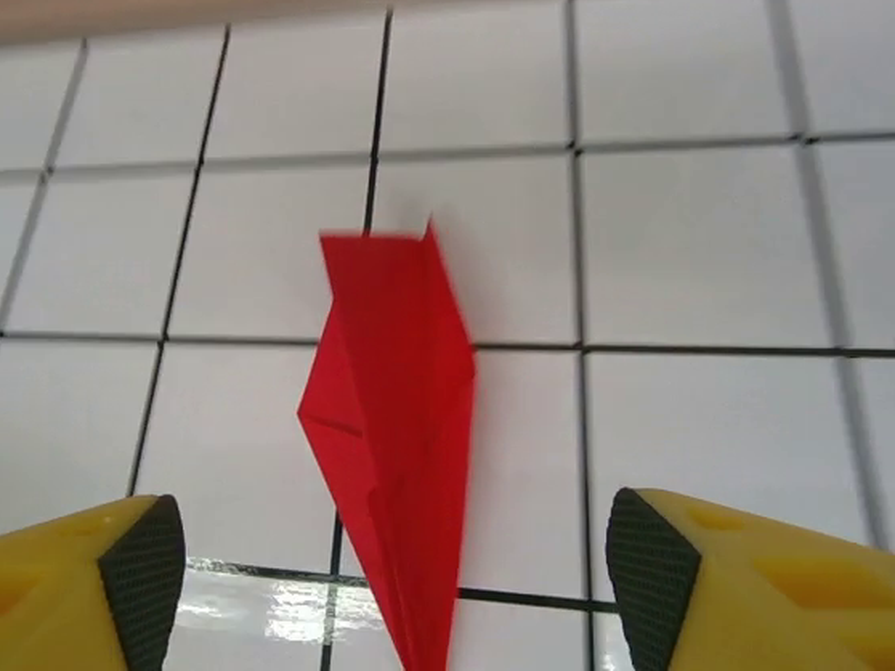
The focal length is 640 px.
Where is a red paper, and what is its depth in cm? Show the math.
Position in the image: (387, 402)
Endpoints: (309, 440), (468, 452)
Span in pixels = √((468 - 309)² + (452 - 440)²) = 159 px
Physical span ≈ 7.0 cm
Distance from the camera = focal length · physical span / span in pixels = 640 · 7.0 / 159 = 28.2 cm
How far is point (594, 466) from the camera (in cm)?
25.2
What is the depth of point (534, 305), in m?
0.282
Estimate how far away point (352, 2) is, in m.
0.371
